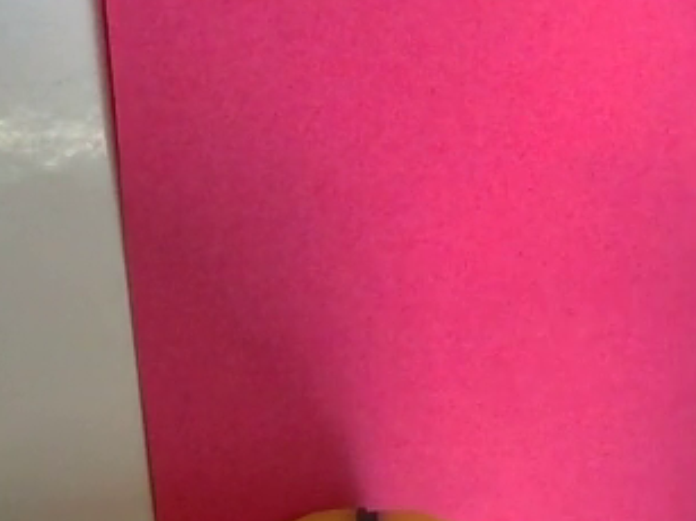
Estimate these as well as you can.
camera to the spot at <654, 107> distance pls
In meters, please.
approx. 0.124 metres
Order the spot at <633, 270> and the spot at <73, 205> by distance to the camera: which is closest?
the spot at <73, 205>
Say which is more distant from the camera: the spot at <420, 334> or the spot at <672, 141>.
the spot at <672, 141>
Range to the spot at <481, 250>? In meters, please.
approx. 0.103 metres
What depth does the camera see the spot at <17, 236> at? In meters, please.
approx. 0.065 metres
How far do you reckon the spot at <17, 236> is from the spot at <633, 270>? In meters, please.
approx. 0.090 metres
